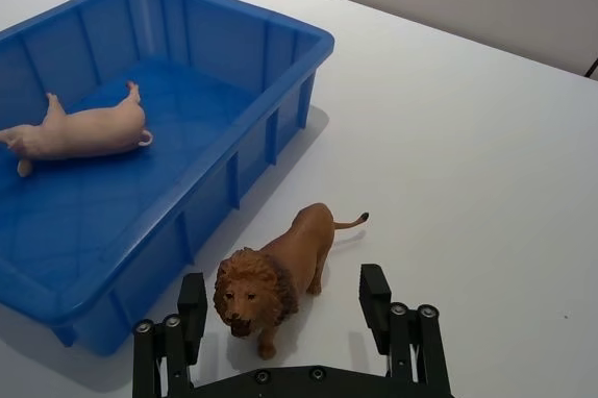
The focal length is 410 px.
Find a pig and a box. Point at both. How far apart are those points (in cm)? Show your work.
Pig: pixel (74, 131), depth ≈ 25.9 cm
Box: pixel (252, 22), depth ≈ 29.7 cm
Offset in the image plane ≈ 13.9 cm
Depth offset = 29.7 - 25.9 = 3.8 cm
Distance = √(offset in the image plane² + depth offset²) = √(13.9² + 3.8²) = 14.4 cm
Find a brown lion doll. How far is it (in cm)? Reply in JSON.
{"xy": [273, 276], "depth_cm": 15.9}
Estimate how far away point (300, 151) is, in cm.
30.4
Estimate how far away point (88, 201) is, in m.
0.26
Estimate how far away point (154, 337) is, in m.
0.14
